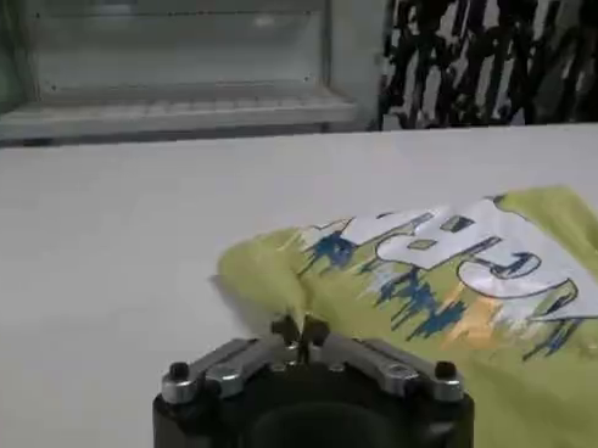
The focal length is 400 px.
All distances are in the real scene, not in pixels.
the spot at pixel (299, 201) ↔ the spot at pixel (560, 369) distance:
242 mm
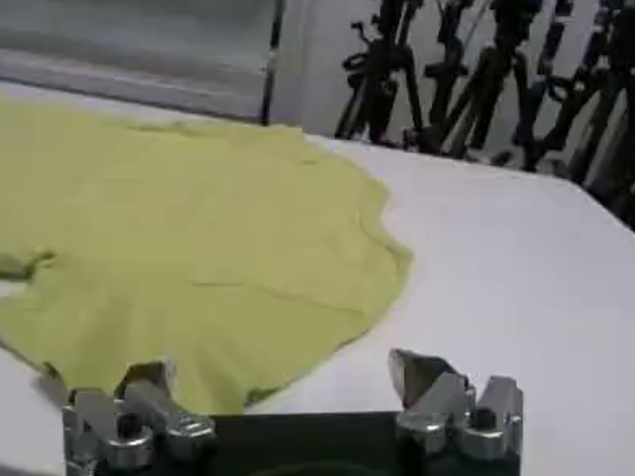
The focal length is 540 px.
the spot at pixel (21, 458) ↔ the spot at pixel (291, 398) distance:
121 mm
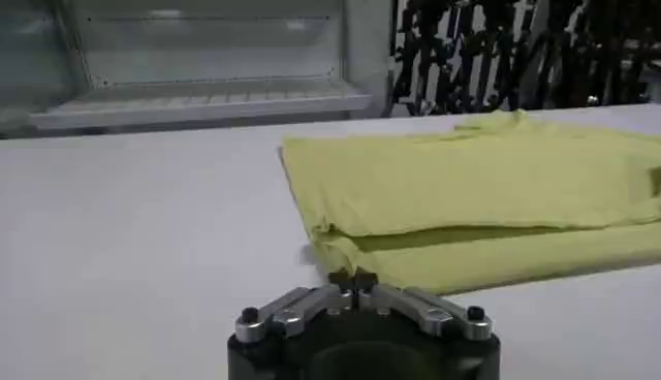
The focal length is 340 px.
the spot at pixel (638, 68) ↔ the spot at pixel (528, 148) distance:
1243 mm
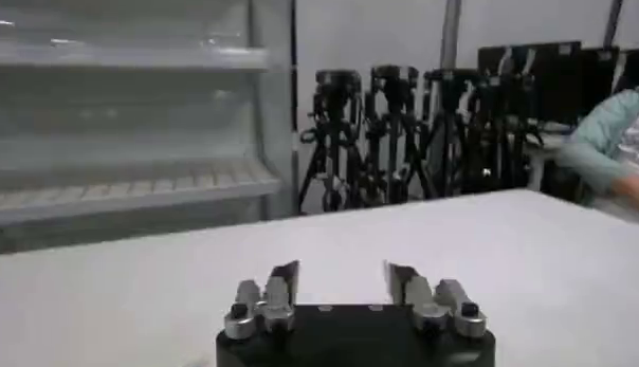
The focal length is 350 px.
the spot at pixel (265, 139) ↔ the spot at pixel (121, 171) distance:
479 mm
